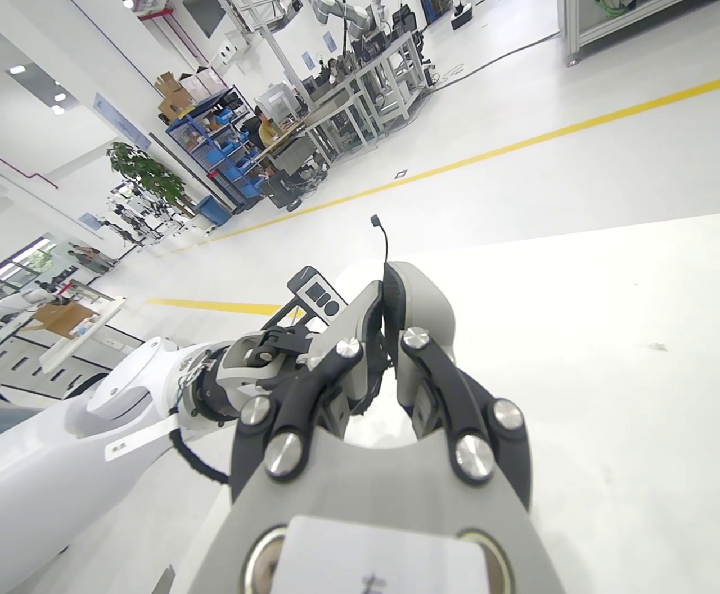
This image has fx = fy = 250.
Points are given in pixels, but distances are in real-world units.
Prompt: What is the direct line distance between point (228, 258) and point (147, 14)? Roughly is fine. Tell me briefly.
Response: Approximately 485 cm.

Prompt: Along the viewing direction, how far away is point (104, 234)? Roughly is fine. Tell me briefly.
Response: 524 cm, roughly.

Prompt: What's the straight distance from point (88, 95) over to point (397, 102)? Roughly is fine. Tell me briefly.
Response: Estimated: 473 cm.

